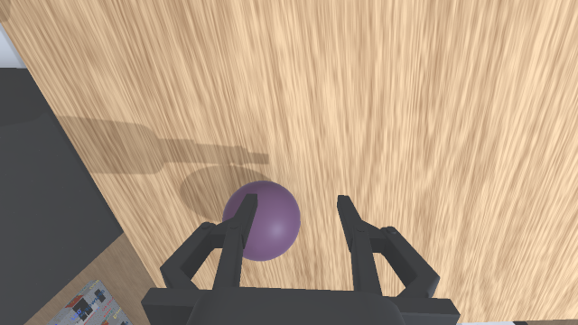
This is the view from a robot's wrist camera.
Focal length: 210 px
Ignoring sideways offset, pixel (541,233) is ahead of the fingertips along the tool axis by 0.058 m.
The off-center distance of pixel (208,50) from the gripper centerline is 0.070 m to the left.
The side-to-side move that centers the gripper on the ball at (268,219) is 0.020 m to the left.
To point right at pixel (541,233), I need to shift 0.250 m to the right and 0.072 m down.
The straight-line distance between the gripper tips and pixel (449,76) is 0.150 m.
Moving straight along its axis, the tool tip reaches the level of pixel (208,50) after 0.060 m.
